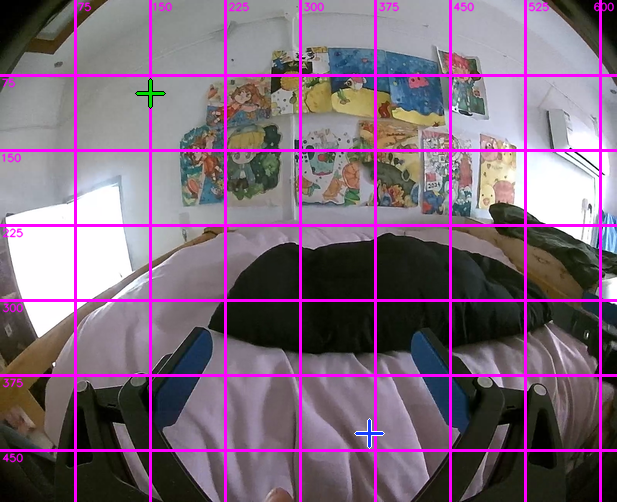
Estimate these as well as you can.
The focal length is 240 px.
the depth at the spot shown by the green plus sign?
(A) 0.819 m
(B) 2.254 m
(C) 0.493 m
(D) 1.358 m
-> A
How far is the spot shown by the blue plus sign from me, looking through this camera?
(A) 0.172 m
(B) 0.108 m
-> A
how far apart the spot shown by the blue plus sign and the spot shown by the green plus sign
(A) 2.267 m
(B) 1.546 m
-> B
